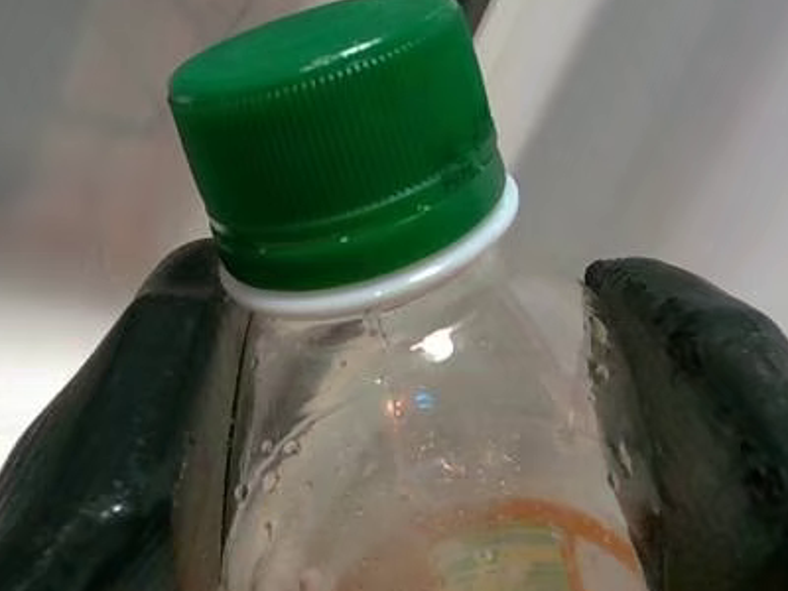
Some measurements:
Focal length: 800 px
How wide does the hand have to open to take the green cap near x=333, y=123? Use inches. 1.1 inches
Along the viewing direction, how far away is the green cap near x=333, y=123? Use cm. 6.5 centimeters
